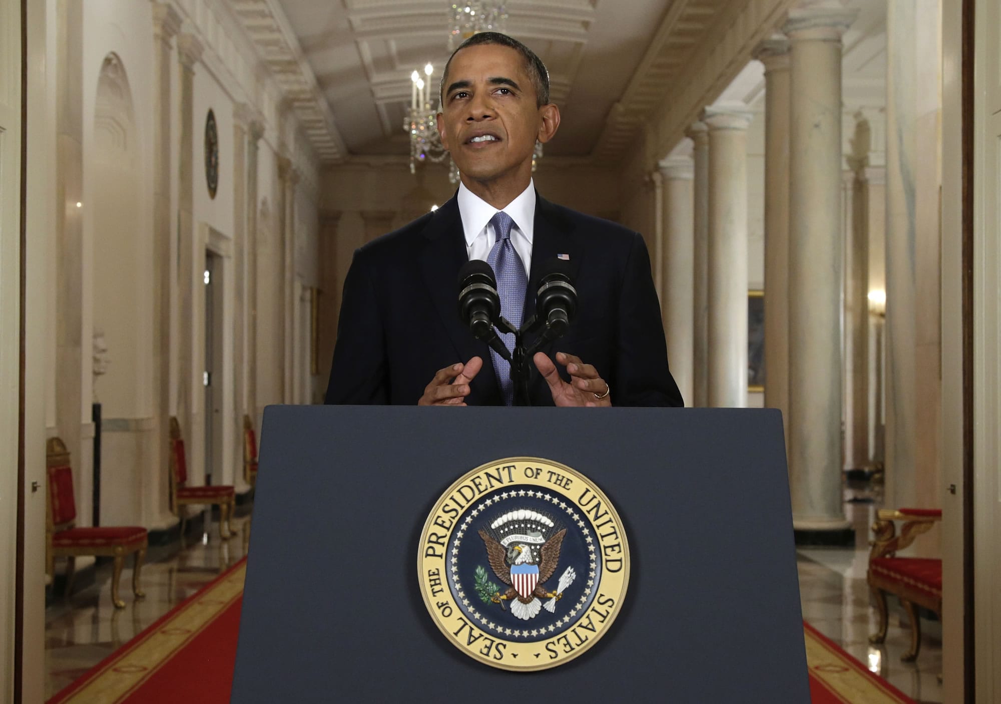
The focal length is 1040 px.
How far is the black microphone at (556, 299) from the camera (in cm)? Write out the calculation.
Edges: (560, 259), (553, 339)
Actual span across the view ≈ 11.9 cm
Span in the image = √((560 - 553)² + (339 - 259)²) = 80 px
Distance = focal length · actual span / span in the image = 1040 · 11.9 / 80 = 154.7 cm
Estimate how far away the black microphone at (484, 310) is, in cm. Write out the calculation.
Edges: (482, 261), (503, 358)
Actual span across the view ≈ 14.4 cm
Span in the image = √((503 - 482)² + (358 - 261)²) = 99 px
Distance = focal length · actual span / span in the image = 1040 · 14.4 / 99 = 151.3 cm
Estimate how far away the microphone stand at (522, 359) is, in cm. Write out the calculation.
Edges: (561, 309), (516, 403)
Actual span across the view ≈ 16.0 cm
Span in the image = √((561 - 516)² + (403 - 309)²) = 104 px
Distance = focal length · actual span / span in the image = 1040 · 16.0 / 104 = 160.0 cm
